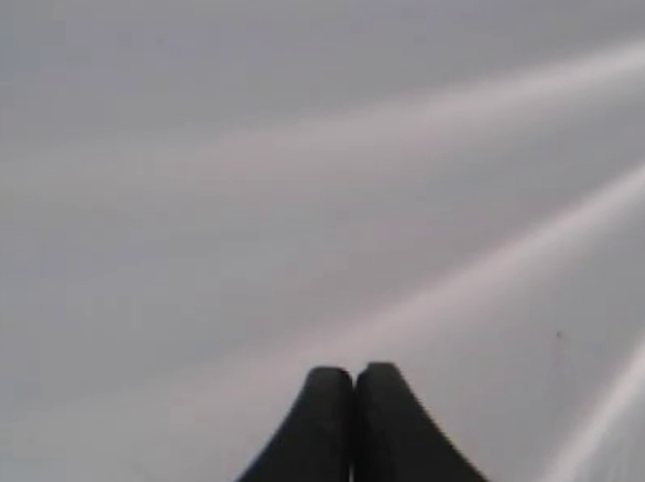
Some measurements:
Taking depth into account, what's the distance between the surface at (66, 122) and the surface at (624, 137) (cm)? 49.0
Estimate depth: the surface at (275, 10). Use cm. 66.5
Could you estimate how far the surface at (526, 441) is from the camera (cm)? 71.2
How far back from the lens is the surface at (579, 428) (cm)? 73.0
If you measured from the camera, would the surface at (66, 122) or the surface at (560, 314) be closer? surface at (66, 122)
How far is the surface at (266, 238) from where the picture was taken (cm)? 65.2
Compute the norm of the vector from the surface at (560, 314) to the surface at (526, 441). Use cm. 11.9
